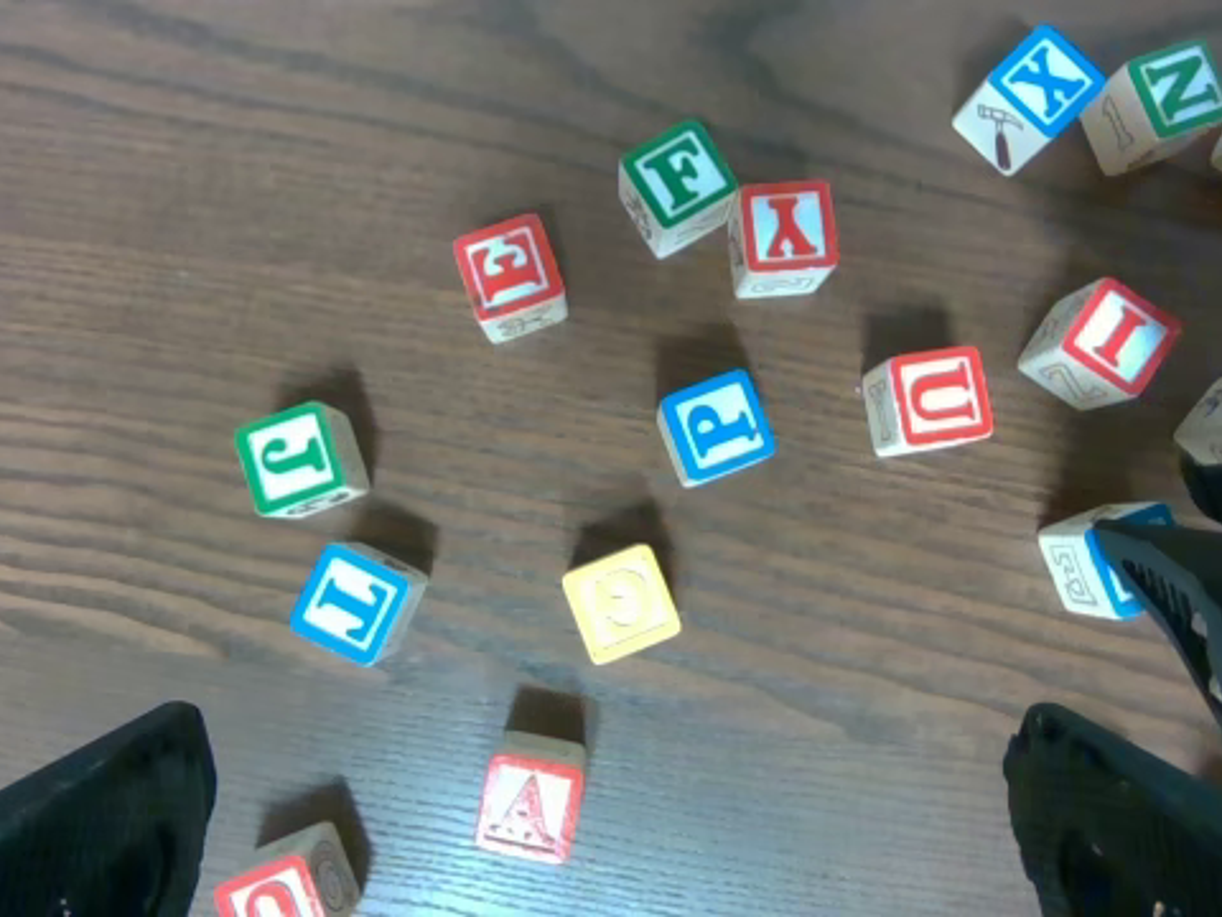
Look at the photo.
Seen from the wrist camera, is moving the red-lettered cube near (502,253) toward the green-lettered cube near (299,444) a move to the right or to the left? Left.
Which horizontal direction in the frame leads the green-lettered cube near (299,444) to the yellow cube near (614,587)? Right.
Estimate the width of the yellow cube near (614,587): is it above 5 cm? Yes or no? No.
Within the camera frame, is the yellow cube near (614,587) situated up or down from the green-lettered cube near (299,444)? Down.
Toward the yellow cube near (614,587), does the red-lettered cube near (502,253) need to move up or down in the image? Down.
